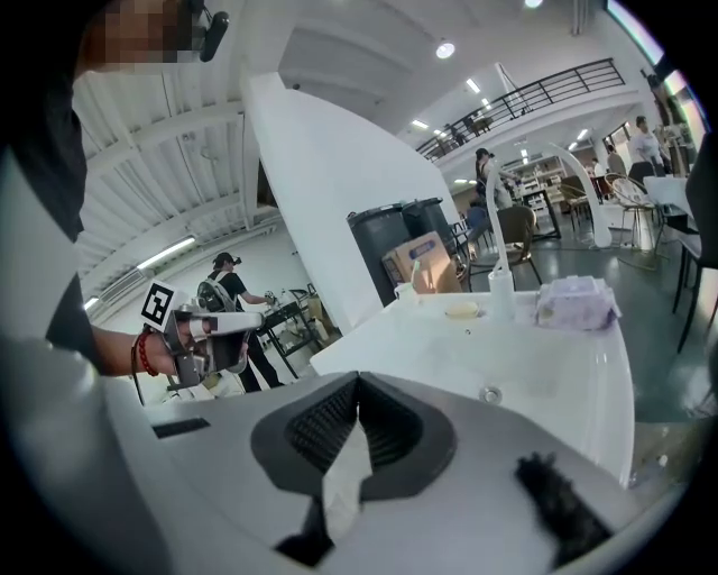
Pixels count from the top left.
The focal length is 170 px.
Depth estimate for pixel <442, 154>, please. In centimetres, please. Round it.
454 centimetres or so.
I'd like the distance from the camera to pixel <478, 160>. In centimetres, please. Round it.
Roughly 182 centimetres from the viewpoint.
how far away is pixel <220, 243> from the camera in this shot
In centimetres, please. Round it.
Pixel <220, 243> sits about 319 centimetres away.
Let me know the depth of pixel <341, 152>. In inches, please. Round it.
I'd say 73 inches.
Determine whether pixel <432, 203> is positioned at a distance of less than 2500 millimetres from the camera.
Yes.
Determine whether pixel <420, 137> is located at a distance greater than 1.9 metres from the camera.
Yes.
